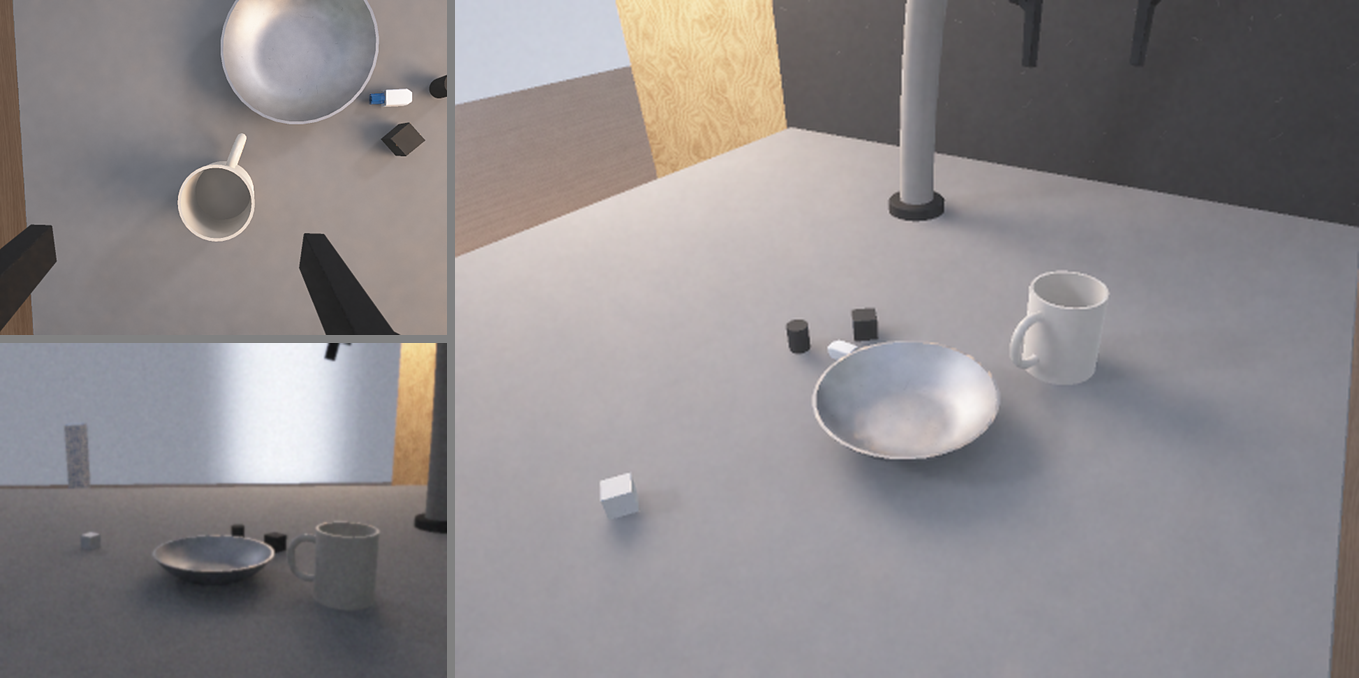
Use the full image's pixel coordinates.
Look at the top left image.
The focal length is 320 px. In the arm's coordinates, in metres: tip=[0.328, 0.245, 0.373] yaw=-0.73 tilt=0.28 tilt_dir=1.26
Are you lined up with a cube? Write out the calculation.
Cube: at (403, 139)
Spot straight below the gripper: (231, 174)
Error right in the image: about 0.192 m
Error up in the image: about 0.051 m
Image right, in the arm's axes = (cos(yaw), sin(yaw)) = (cos(-0.73), sin(-0.73)) = (0.745, -0.667)
Image up, in the arm's axes = (-sin(yaw), cos(yaw)) = (0.667, 0.745)
Move = error right * image right + error up * image up = 0.192 * (0.745, -0.667) + 0.051 * (0.667, 0.745) = (0.177, -0.090) m
Target = tip + move = (0.328, 0.245) + (0.177, -0.090) = (0.505, 0.155) m
Length of the move = sqrt(0.177^2 + (-0.090)^2) = 0.199 m
Lined up (within 0.02 m)? 0.199 >= 0.02, so no
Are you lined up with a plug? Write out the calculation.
Plug: at (391, 98)
Spot straight below the gripper: (231, 174)
Error right in the image: about 0.181 m
Error up in the image: about 0.099 m
Image right, in the arm's axes = (cos(yaw), sin(yaw)) = (cos(-0.73), sin(-0.73)) = (0.745, -0.667)
Image up, in the arm's axes = (-sin(yaw), cos(yaw)) = (0.667, 0.745)
Move = error right * image right + error up * image up = 0.181 * (0.745, -0.667) + 0.099 * (0.667, 0.745) = (0.201, -0.047) m
Target = tip + move = (0.328, 0.245) + (0.201, -0.047) = (0.529, 0.198) m
Length of the move = sqrt(0.201^2 + (-0.047)^2) = 0.206 m
Lined up (within 0.02 m)? 0.206 >= 0.02, so no
